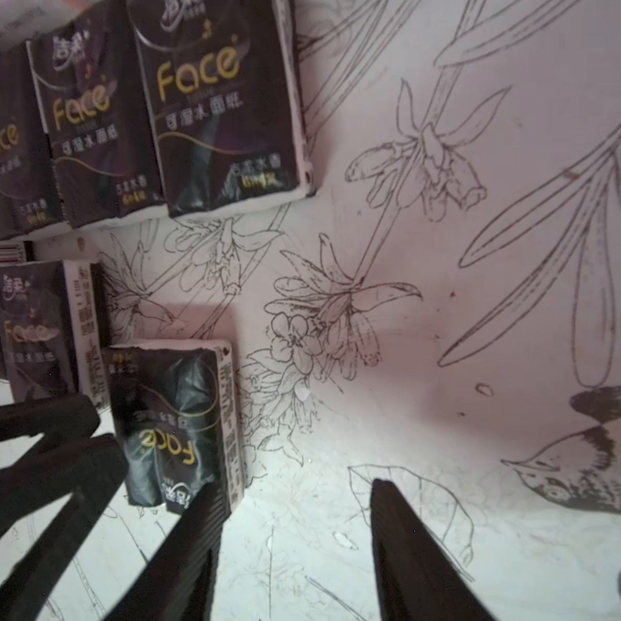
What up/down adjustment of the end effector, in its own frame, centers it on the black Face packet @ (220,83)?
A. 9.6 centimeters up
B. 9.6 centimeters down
A

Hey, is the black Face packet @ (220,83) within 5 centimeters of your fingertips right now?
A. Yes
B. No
B

